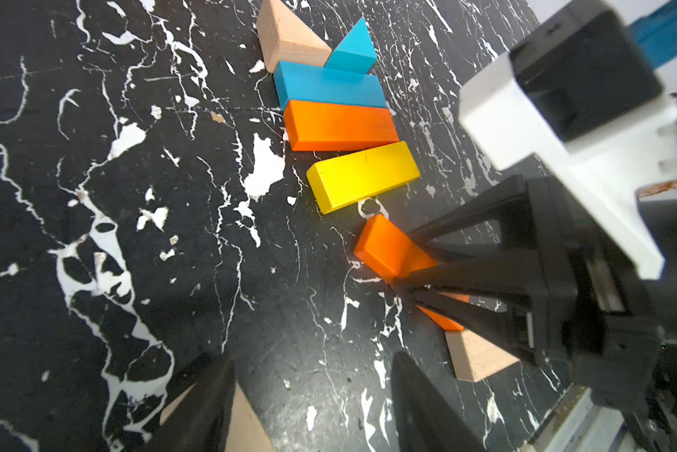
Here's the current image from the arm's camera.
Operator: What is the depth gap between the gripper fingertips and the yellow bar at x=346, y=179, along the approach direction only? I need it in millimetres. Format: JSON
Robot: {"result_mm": 111}
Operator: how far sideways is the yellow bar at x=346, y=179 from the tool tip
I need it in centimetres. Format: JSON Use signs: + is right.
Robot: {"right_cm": 2.1}
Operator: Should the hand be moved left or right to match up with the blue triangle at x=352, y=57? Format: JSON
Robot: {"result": "right"}
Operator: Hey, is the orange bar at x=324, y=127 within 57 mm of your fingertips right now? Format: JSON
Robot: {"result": false}
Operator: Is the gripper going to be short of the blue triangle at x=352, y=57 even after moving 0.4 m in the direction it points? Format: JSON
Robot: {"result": false}
